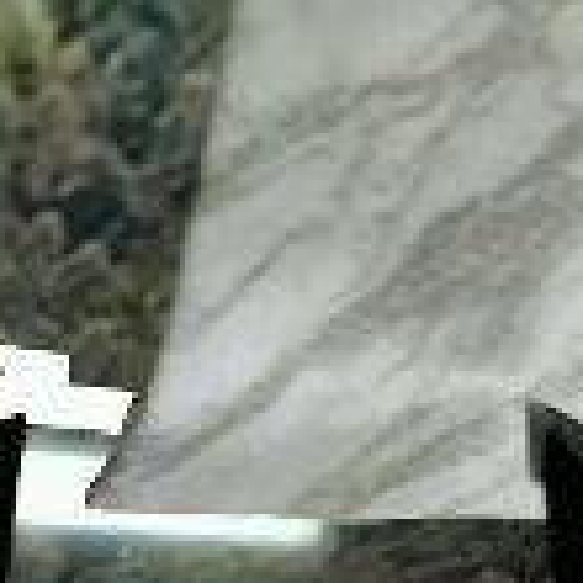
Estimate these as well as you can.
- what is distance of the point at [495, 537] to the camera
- 20.3 cm or so.
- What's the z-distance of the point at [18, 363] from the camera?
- Somewhere near 16.2 cm.
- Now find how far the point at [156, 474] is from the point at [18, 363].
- That's roughly 2.7 cm.
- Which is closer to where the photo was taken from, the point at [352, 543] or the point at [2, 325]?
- Should be the point at [2, 325].
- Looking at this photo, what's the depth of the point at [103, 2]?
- 14.1 cm.
